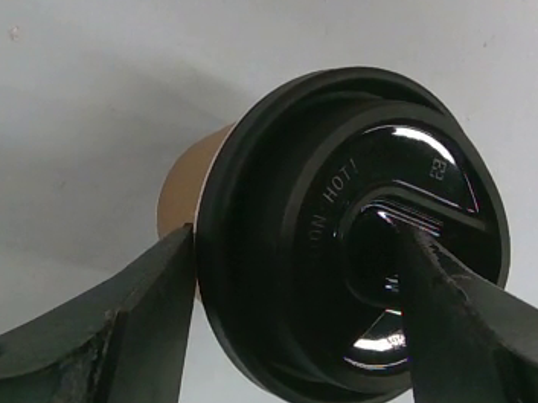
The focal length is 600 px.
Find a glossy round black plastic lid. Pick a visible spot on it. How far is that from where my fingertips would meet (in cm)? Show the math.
Where the fingertips would meet: at (295, 245), depth: about 14.9 cm
Glossy round black plastic lid: at (349, 154), depth: about 13.4 cm
Ahead = object depth - fingertip depth = 13.4 - 14.9 = -1.5 cm
Right of the fingertips: about 1.2 cm
Down from the fingertips: about -2.2 cm
Straight-line distance = sqrt(ahead^2 + right^2 + down^2) = sqrt((-1.5)^2 + 1.2^2 + (-2.2)^2) = 2.9 cm
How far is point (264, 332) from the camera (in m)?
0.127
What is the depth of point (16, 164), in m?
0.198
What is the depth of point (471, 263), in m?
0.152
